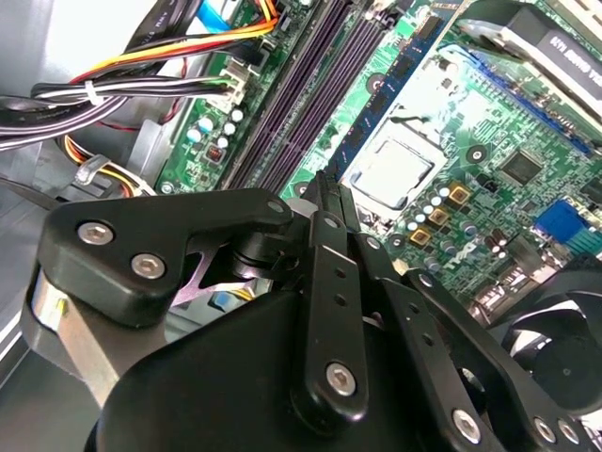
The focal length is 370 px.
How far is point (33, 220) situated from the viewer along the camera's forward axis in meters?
0.167

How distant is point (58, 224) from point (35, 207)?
12.7 centimetres

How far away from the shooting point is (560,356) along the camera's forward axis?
0.184 metres

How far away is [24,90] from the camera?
0.697 ft

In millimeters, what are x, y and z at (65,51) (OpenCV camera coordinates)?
(-131, -96, 205)

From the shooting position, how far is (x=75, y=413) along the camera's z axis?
0.215 meters

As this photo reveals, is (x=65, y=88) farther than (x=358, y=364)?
Yes

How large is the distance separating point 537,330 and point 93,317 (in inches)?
8.84

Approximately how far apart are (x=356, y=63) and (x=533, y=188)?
0.140 metres

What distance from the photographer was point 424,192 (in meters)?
0.232

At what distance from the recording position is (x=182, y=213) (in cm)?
9.0

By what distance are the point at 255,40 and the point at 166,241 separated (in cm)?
12.1

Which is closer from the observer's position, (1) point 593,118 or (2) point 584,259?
(1) point 593,118

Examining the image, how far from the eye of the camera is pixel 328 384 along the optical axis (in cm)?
6.1

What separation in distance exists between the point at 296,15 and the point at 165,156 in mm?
113

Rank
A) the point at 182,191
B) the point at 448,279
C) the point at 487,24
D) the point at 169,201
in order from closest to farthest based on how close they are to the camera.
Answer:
1. the point at 169,201
2. the point at 487,24
3. the point at 182,191
4. the point at 448,279

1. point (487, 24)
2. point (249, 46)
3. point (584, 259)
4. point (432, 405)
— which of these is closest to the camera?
point (432, 405)

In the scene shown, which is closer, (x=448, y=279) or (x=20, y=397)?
(x=20, y=397)

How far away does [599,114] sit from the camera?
138mm

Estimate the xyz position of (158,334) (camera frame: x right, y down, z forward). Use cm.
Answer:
(-2.7, 2.1, 7.1)

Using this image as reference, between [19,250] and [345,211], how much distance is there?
0.448ft

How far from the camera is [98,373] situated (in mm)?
65

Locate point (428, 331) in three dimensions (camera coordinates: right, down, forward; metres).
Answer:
(0.030, 0.025, 0.087)
